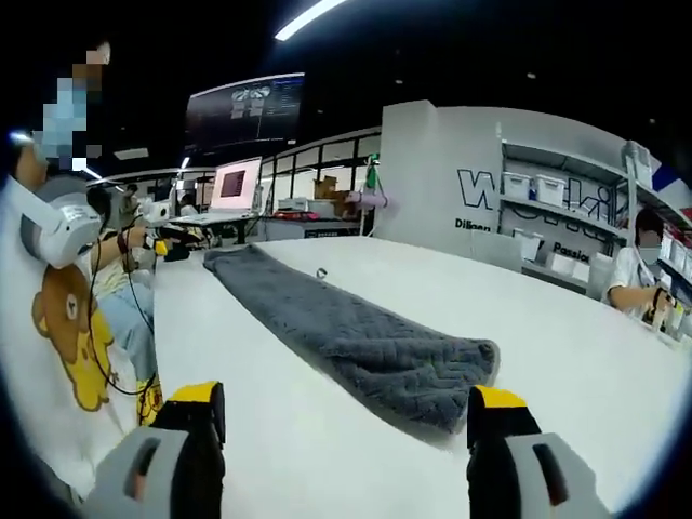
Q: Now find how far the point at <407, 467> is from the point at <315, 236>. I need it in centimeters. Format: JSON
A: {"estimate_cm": 255.8}
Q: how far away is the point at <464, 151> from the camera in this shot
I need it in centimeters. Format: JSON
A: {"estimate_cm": 216.4}
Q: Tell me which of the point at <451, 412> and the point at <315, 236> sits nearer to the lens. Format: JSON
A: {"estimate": "point at <451, 412>"}
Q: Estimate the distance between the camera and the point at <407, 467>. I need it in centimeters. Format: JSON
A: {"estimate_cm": 11.8}
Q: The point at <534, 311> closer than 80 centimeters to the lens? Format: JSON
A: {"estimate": true}
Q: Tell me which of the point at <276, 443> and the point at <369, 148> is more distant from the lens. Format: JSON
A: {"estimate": "point at <369, 148>"}
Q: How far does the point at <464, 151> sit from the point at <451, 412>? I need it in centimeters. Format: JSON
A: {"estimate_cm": 289.4}
